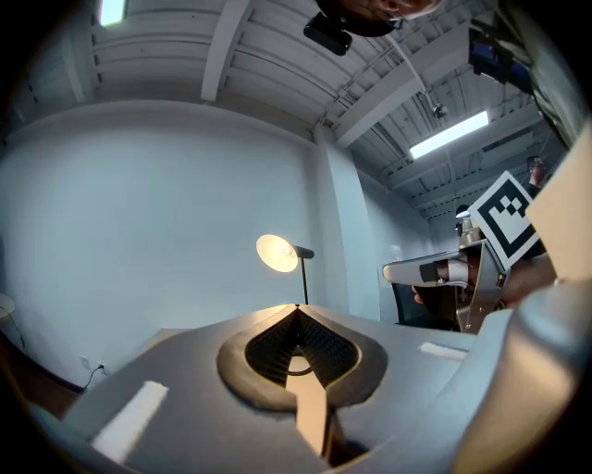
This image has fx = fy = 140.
the spot at pixel (226,227) depth estimate: 38.4 inches.
the spot at pixel (195,213) depth estimate: 34.7 inches.
the spot at pixel (418,171) depth estimate: 71.9 inches.
the spot at pixel (272,284) depth estimate: 40.6 inches.
the spot at pixel (234,143) depth estimate: 46.5 inches.
